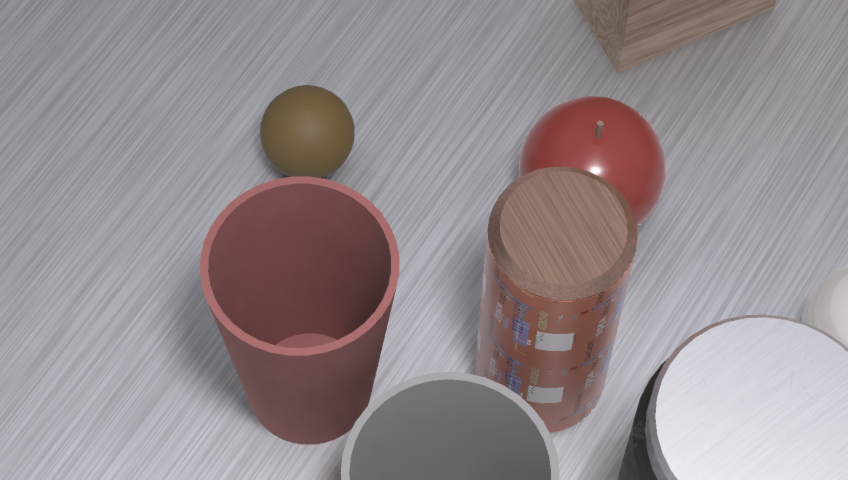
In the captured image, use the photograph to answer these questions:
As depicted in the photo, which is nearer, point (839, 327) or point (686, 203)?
point (839, 327)

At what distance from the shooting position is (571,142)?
86.0cm

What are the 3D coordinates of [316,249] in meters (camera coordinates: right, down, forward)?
(-0.041, 0.004, 0.821)

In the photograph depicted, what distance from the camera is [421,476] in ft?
2.732

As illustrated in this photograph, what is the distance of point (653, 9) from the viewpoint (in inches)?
35.51

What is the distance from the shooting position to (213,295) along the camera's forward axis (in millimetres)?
762

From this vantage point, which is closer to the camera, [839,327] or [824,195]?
[839,327]

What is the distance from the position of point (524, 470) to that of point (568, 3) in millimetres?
251

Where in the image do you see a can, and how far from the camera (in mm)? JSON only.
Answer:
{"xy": [555, 290], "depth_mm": 745}

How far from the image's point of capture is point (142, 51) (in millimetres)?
940

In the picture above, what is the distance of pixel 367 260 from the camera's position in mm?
806

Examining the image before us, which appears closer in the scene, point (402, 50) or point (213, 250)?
point (213, 250)

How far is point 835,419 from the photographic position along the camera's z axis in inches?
27.65

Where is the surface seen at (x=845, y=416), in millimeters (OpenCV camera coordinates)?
(138, 58, 703)

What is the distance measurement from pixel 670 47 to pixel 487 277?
0.210 meters

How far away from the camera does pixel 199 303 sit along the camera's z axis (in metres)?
0.886

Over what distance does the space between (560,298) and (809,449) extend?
103 millimetres

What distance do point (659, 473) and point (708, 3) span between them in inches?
11.29
